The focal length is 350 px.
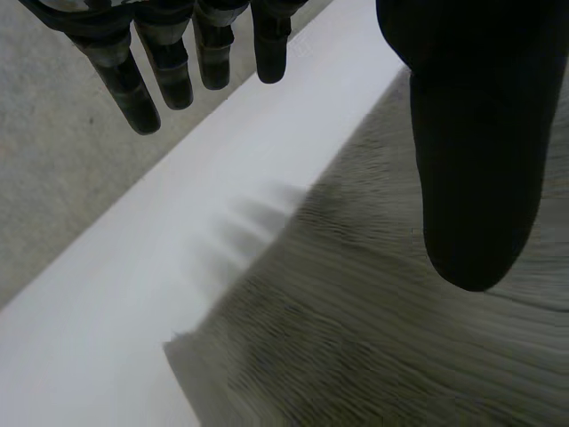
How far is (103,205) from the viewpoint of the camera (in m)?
0.505

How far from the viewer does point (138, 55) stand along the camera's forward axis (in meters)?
0.482

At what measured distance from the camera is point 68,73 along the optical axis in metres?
0.444

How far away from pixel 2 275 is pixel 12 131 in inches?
7.49

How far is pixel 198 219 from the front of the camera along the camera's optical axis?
0.368 m

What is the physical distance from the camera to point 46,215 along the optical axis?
1.543 ft

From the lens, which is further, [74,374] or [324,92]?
[324,92]

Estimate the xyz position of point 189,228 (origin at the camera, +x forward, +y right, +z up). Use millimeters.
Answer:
(365, -100, -12)

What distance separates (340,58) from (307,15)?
0.787 ft

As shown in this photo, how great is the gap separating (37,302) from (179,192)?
0.719 feet

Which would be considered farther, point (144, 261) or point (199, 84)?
point (199, 84)

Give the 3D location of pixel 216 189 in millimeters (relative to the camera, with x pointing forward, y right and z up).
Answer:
(389, -77, 30)

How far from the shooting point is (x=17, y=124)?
16.89 inches

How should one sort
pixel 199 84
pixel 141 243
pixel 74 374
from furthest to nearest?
pixel 199 84
pixel 141 243
pixel 74 374

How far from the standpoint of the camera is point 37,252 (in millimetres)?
475

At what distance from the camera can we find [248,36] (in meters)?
0.562

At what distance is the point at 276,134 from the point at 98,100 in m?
0.263
